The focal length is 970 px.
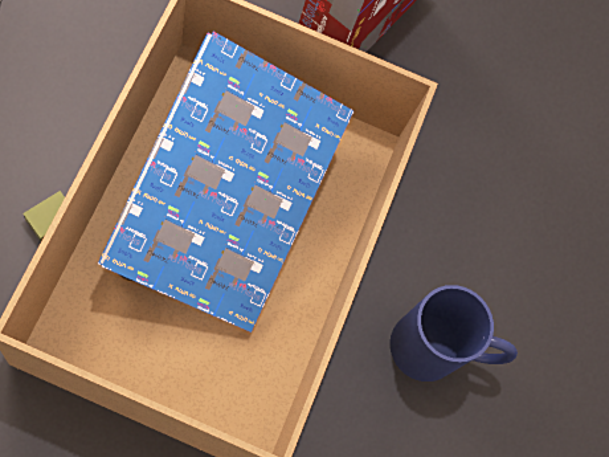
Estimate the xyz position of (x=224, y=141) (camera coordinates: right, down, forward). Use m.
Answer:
(-0.073, -0.079, 0.878)

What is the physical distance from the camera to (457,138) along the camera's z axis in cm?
103.4

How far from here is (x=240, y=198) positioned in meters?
0.891

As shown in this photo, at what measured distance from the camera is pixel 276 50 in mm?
957

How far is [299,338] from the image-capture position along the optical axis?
93.3 cm

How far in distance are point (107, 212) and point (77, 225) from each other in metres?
0.057

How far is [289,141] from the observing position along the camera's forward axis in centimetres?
90.4

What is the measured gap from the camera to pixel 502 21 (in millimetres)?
1091

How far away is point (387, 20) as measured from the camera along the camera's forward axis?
1.020 m

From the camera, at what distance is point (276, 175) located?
2.962ft

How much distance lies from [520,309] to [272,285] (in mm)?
257

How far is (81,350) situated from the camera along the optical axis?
2.937 ft

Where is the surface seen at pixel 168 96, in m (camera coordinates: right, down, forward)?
(-0.140, -0.137, 0.993)

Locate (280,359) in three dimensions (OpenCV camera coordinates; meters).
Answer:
(-0.023, 0.124, 0.923)

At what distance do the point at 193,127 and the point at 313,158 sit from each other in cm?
12.1
